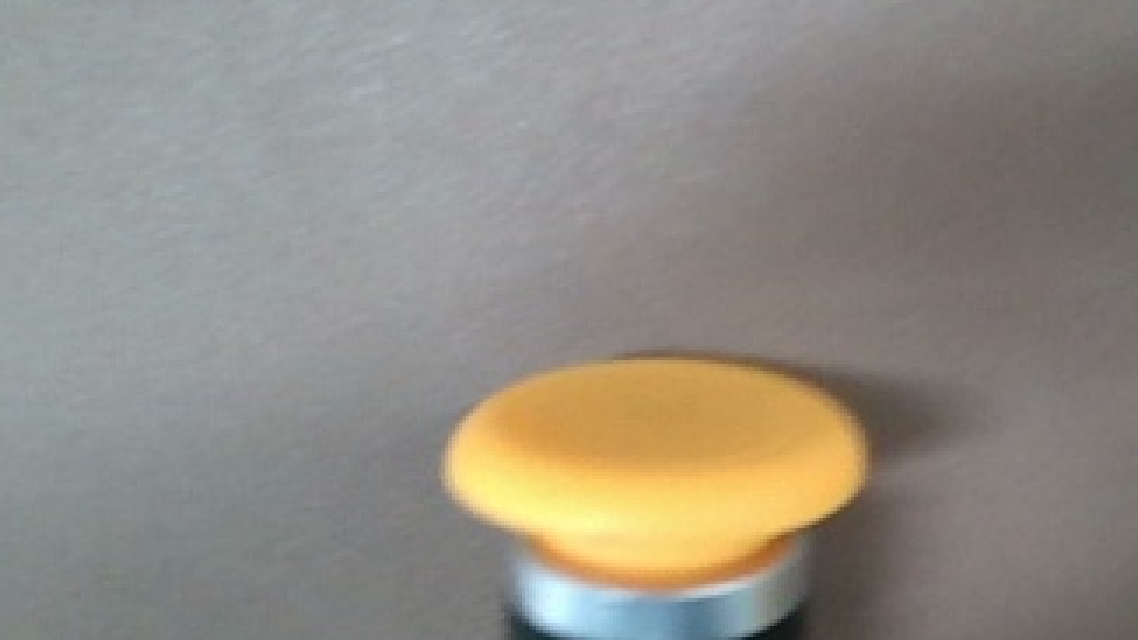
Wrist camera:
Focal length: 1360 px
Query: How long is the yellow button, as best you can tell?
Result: My estimate is 3.9 centimeters.
